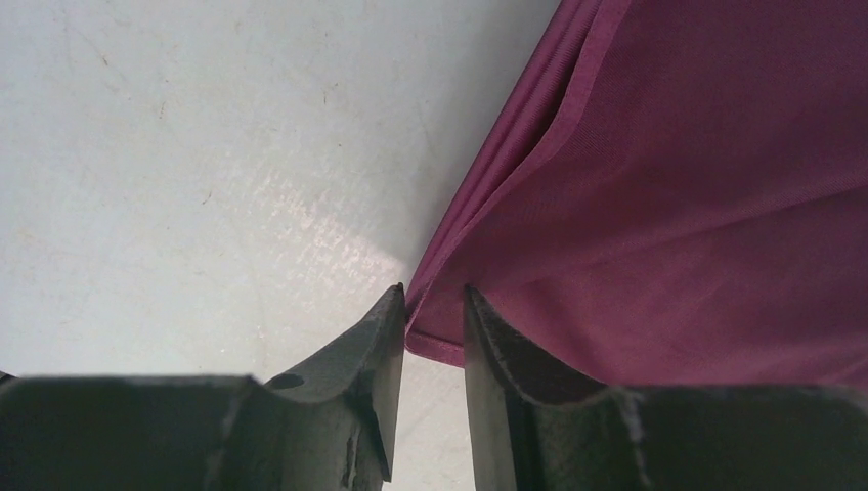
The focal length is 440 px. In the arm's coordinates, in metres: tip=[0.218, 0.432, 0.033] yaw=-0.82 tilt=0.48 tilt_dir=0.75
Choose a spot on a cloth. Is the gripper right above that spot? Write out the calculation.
Cloth: at (652, 229)
Where the gripper would land: (433, 286)
Offset right in the picture ≈ 0.076 m
Offset up in the picture ≈ 0.020 m
Picture right, in the arm's axes = (cos(yaw), sin(yaw)) = (cos(-0.82), sin(-0.82)) = (0.682, -0.731)
Picture up, in the arm's axes = (-sin(yaw), cos(yaw)) = (0.731, 0.682)
Move = offset right × picture right + offset up × picture up = 0.076 × (0.682, -0.731) + 0.020 × (0.731, 0.682) = (0.066, -0.042) m
Target = tip + move = (0.218, 0.432) + (0.066, -0.042) = (0.284, 0.390) m
Distance to move = √(0.066² + (-0.042)²) = 0.078 m
Lined up (within 0.02 m)? 0.078 ≥ 0.02, so no
